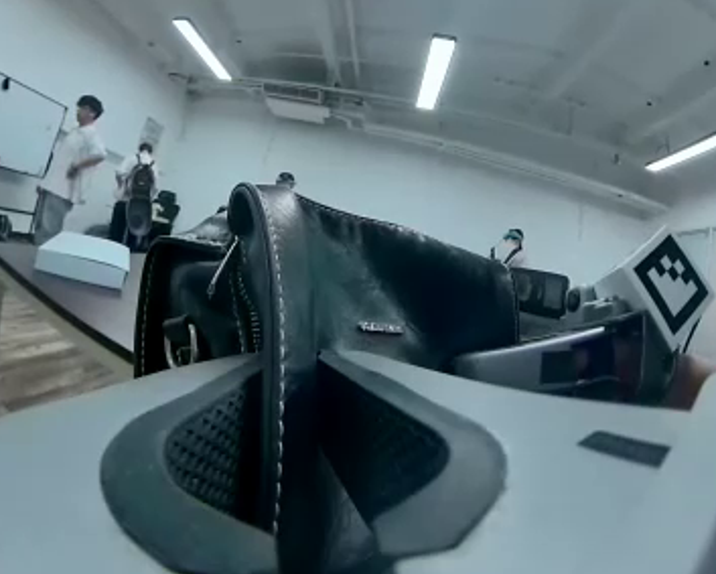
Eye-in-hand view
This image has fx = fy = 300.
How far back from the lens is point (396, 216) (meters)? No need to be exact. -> approximately 4.63 meters
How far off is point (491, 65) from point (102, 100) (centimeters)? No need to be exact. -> approximately 532 centimeters
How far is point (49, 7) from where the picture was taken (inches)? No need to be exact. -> approximately 51 inches
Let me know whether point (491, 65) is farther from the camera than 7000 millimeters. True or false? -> false
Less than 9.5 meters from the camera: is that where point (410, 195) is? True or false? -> true
